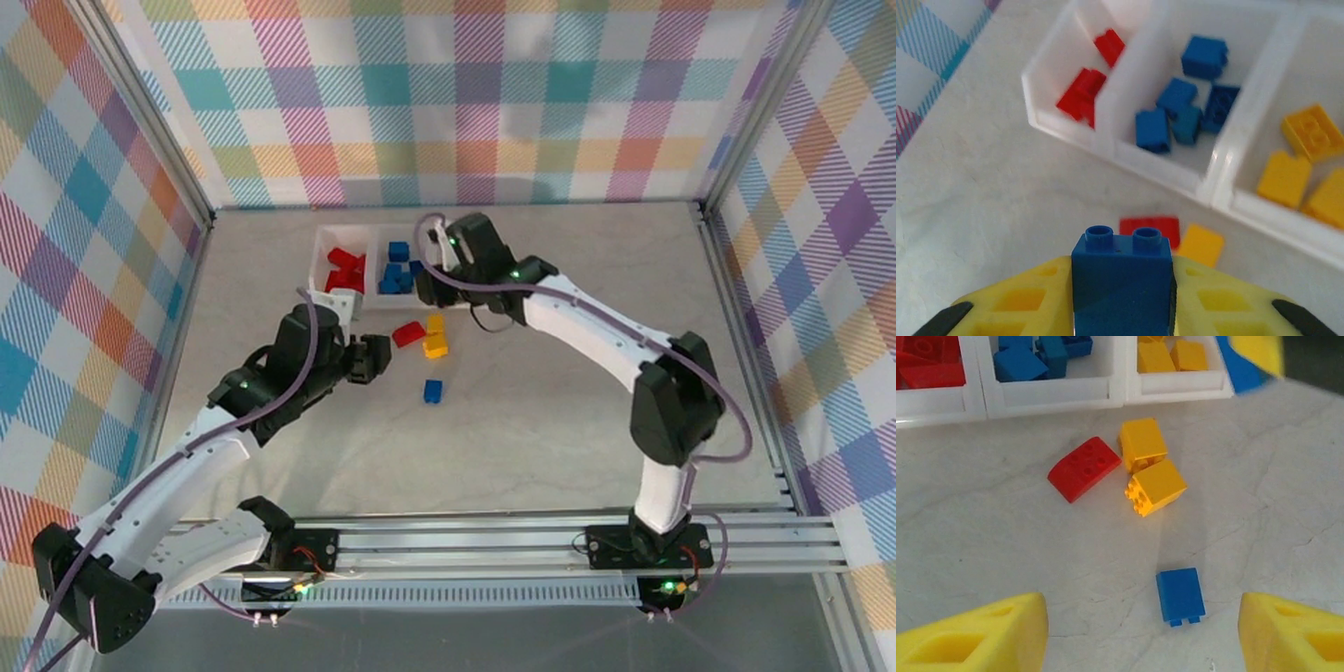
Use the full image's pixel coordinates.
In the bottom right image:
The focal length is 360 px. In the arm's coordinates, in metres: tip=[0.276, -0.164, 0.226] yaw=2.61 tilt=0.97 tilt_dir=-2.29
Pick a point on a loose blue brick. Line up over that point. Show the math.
Loose blue brick: at (1181, 596)
Spot straight below the gripper: (1070, 649)
Offset right in the picture ≈ 0.083 m
Offset up in the picture ≈ 0.038 m
Picture right, in the arm's axes = (cos(yaw), sin(yaw)) = (cos(2.61), sin(2.61)) = (-0.862, 0.507)
Picture up, in the arm's axes = (-sin(yaw), cos(yaw)) = (-0.507, -0.862)
Move = offset right × picture right + offset up × picture up = 0.083 × (-0.862, 0.507) + 0.038 × (-0.507, -0.862) = (-0.091, 0.009) m
Goal = tip + move = (0.276, -0.164) + (-0.091, 0.009) = (0.185, -0.155) m
Length of the move = √((-0.091)² + 0.009²) = 0.091 m
Lined up to begin with (within 0.02 m)? 0.091 ≥ 0.02, so no
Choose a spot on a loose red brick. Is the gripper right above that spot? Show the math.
Loose red brick: at (1084, 469)
Spot straight below the gripper: (1070, 649)
Offset right in the picture ≈ -0.001 m
Offset up in the picture ≈ 0.138 m
Picture right, in the arm's axes = (cos(yaw), sin(yaw)) = (cos(2.61), sin(2.61)) = (-0.862, 0.507)
Picture up, in the arm's axes = (-sin(yaw), cos(yaw)) = (-0.507, -0.862)
Move = offset right × picture right + offset up × picture up = -0.001 × (-0.862, 0.507) + 0.138 × (-0.507, -0.862) = (-0.069, -0.119) m
Goal = tip + move = (0.276, -0.164) + (-0.069, -0.119) = (0.207, -0.283) m
Length of the move = √((-0.069)² + (-0.119)²) = 0.138 m
Lined up (within 0.02 m)? 0.138 ≥ 0.02, so no
